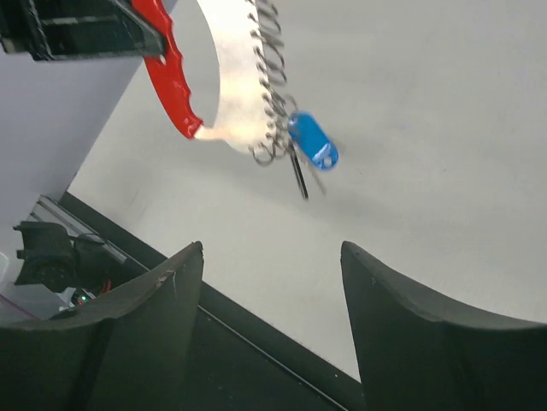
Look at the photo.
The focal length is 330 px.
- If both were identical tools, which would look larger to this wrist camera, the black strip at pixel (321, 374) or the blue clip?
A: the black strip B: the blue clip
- B: the blue clip
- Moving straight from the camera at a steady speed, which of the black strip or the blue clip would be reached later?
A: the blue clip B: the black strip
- B: the black strip
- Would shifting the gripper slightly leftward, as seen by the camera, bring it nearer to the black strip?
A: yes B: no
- B: no
